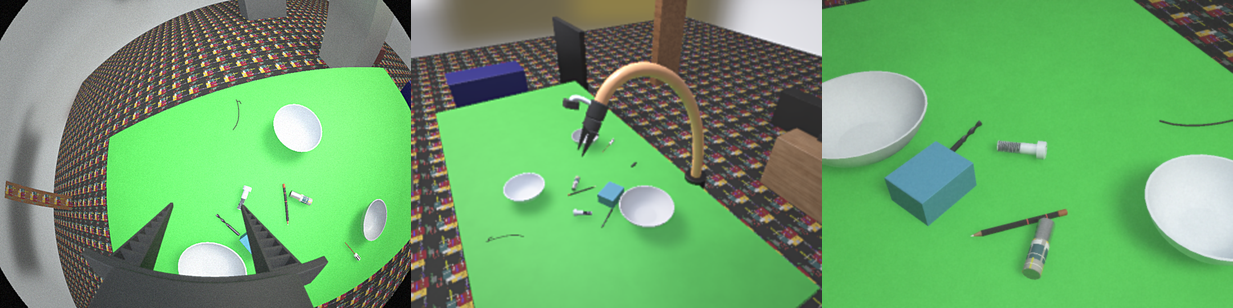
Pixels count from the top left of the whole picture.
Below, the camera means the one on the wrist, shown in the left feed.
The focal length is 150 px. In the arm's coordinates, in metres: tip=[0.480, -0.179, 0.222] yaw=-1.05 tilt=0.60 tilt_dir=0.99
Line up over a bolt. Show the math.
Bolt: pixel (244, 195)
Going straight down, the gripper lands at: (237, 200)
Offset right in the image ~ 0.021 m
Offset up in the image ~ 0.014 m
Image right, in the arm's axes = (cos(yaw), sin(yaw)) = (cos(-1.05), sin(-1.05)) = (0.498, -0.867)
Image up, in the arm's axes = (-sin(yaw), cos(yaw)) = (0.867, 0.498)
Move = offset right * image right + offset up * image up = 0.021 * (0.498, -0.867) + 0.014 * (0.867, 0.498) = (0.023, -0.011) m
New position = tip + move = (0.480, -0.179) + (0.023, -0.011) = (0.503, -0.190) m
Distance to move = sqrt(0.023**2 + (-0.011)**2) = 0.025 m
Lined up already (within 0.02 m)? 0.025 >= 0.02, so no
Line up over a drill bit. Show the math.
Drill bit: pixel (228, 225)
Going straight down, the gripper lands at: (237, 200)
Offset right in the image ~ -0.023 m
Offset up in the image ~ -0.072 m
Image right, in the arm's axes = (cos(yaw), sin(yaw)) = (cos(-1.05), sin(-1.05)) = (0.498, -0.867)
Image up, in the arm's axes = (-sin(yaw), cos(yaw)) = (0.867, 0.498)
Move = offset right * image right + offset up * image up = -0.023 * (0.498, -0.867) + (-0.072) * (0.867, 0.498) = (-0.074, -0.016) m
New position = tip + move = (0.480, -0.179) + (-0.074, -0.016) = (0.406, -0.195) m
Distance to move = sqrt((-0.074)**2 + (-0.016)**2) = 0.076 m
Lined up already (within 0.02 m)? 0.076 >= 0.02, so no
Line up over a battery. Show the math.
Battery: pixel (300, 198)
Going straight down, the gripper lands at: (237, 200)
Offset right in the image ~ 0.177 m
Offset up in the image ~ 0.000 m
Image right, in the arm's axes = (cos(yaw), sin(yaw)) = (cos(-1.05), sin(-1.05)) = (0.498, -0.867)
Image up, in the arm's axes = (-sin(yaw), cos(yaw)) = (0.867, 0.498)
Move = offset right * image right + offset up * image up = 0.177 * (0.498, -0.867) + 0.000 * (0.867, 0.498) = (0.088, -0.153) m
New position = tip + move = (0.480, -0.179) + (0.088, -0.153) = (0.568, -0.332) m
Distance to move = sqrt(0.088**2 + (-0.153)**2) = 0.177 m
Lined up already (within 0.02 m)? 0.177 >= 0.02, so no
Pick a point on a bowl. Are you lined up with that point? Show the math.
Bowl: pixel (210, 261)
Going straight down, the gripper lands at: (237, 200)
Offset right in the image ~ -0.070 m
Offset up in the image ~ -0.194 m
Image right, in the arm's axes = (cos(yaw), sin(yaw)) = (cos(-1.05), sin(-1.05)) = (0.498, -0.867)
Image up, in the arm's axes = (-sin(yaw), cos(yaw)) = (0.867, 0.498)
Move = offset right * image right + offset up * image up = -0.070 * (0.498, -0.867) + (-0.194) * (0.867, 0.498) = (-0.203, -0.036) m
New position = tip + move = (0.480, -0.179) + (-0.203, -0.036) = (0.277, -0.215) m
Distance to move = sqrt((-0.203)**2 + (-0.036)**2) = 0.206 m
Lined up (within 0.02 m)? 0.206 >= 0.02, so no
